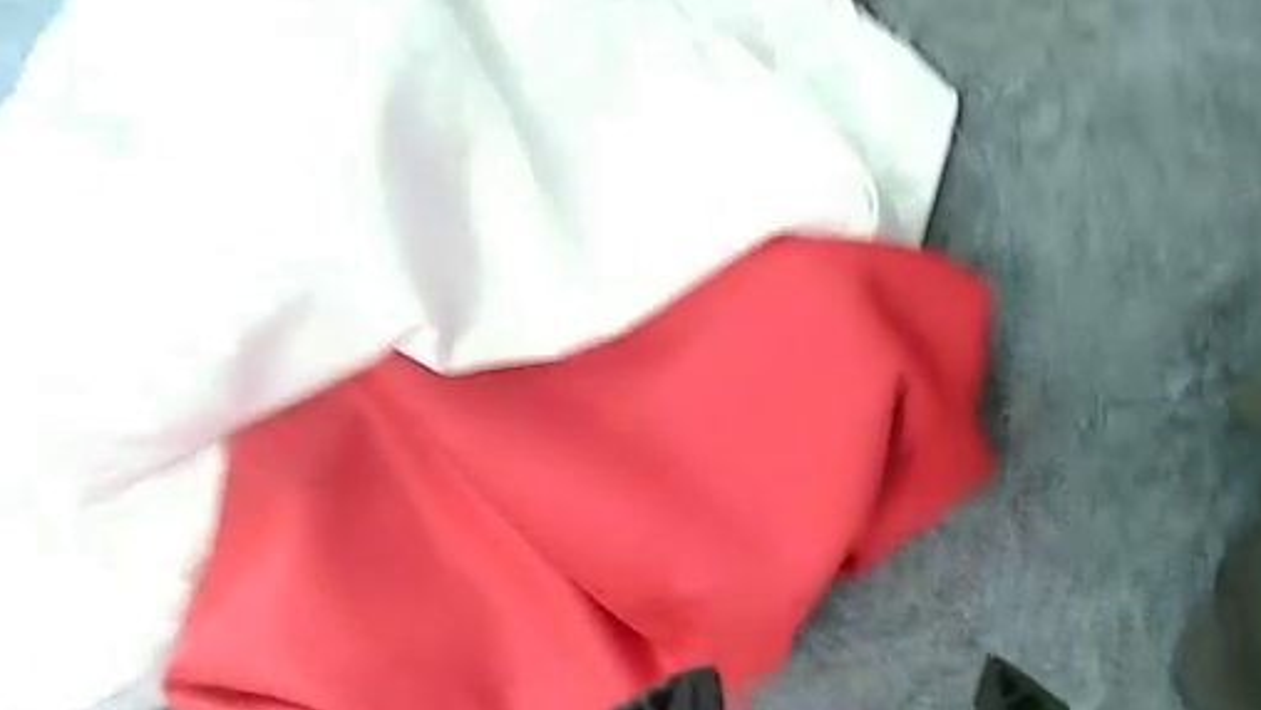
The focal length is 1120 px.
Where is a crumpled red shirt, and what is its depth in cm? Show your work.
Position in the image: (594, 515)
Endpoints: (175, 650), (982, 388)
Span in the image = sqrt((982 - 175)**2 + (650 - 388)**2) = 848 px
Actual span ~ 18.0 cm
Distance from the camera = focal length * actual span / span in the image = 1120 * 18.0 / 848 = 23.8 cm
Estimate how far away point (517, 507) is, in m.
0.233
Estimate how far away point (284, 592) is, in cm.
23.6
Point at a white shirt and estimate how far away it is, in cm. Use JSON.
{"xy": [371, 167], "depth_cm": 20.1}
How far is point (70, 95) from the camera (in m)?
0.229
